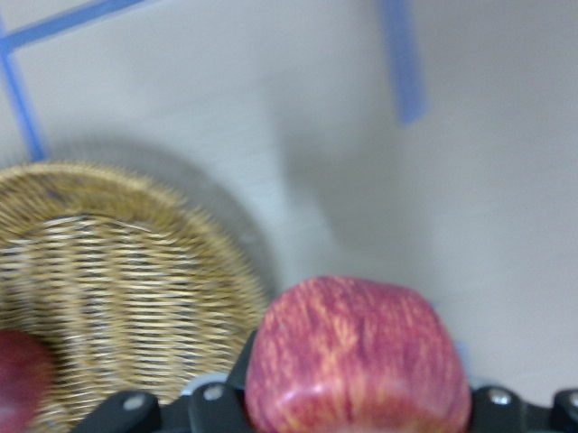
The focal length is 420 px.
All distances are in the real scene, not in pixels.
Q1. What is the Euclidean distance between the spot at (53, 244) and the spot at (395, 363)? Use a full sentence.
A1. The vector from the spot at (53, 244) to the spot at (395, 363) has a length of 269 mm.

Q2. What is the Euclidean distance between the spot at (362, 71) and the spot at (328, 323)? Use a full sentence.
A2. The vector from the spot at (362, 71) to the spot at (328, 323) has a length of 205 mm.

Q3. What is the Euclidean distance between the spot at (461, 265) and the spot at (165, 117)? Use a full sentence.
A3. The vector from the spot at (461, 265) to the spot at (165, 117) has a length of 229 mm.

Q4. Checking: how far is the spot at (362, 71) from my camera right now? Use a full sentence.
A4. The z-distance from the camera to the spot at (362, 71) is 272 mm.

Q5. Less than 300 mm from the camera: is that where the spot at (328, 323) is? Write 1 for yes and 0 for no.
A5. 1

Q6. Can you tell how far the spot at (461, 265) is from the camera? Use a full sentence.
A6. In this image, the depth of the spot at (461, 265) is roughly 291 mm.

